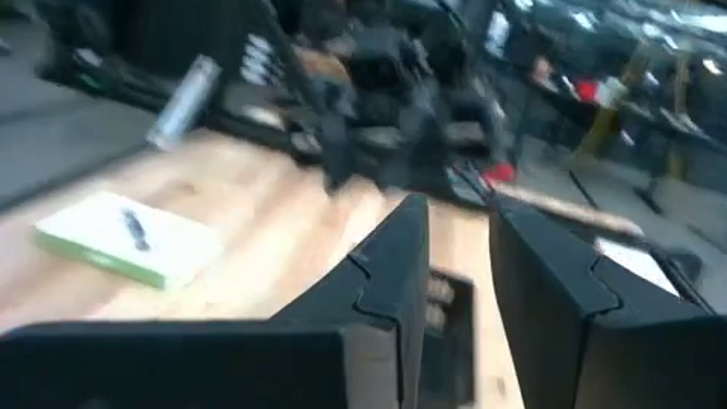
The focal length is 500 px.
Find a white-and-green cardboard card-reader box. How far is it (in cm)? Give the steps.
Position in the image: (112, 232)
Edges: (57, 213), (205, 264)
Apparent span = √((205 - 57)² + (264 - 213)²) = 157 px
Actual span ≈ 13.1 cm
Distance from the camera = focal length × actual span / apparent span = 500 × 13.1 / 157 = 41.7 cm
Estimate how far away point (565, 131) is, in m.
4.202
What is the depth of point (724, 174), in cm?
426.6
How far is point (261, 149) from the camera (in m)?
0.746
